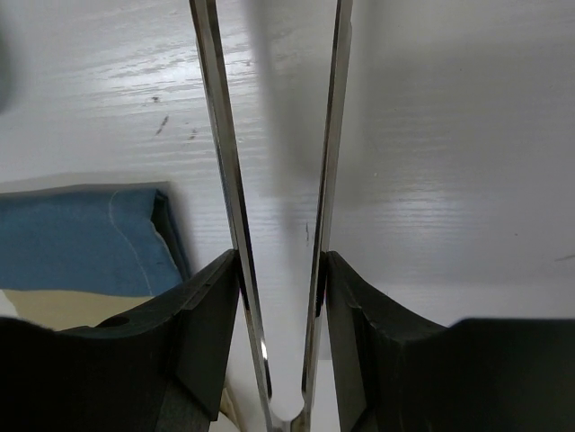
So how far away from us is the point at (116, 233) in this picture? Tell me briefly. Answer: About 174 mm.
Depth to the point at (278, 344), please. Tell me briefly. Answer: Around 217 mm.
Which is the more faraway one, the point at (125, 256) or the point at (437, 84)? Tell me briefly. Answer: The point at (125, 256), by depth.
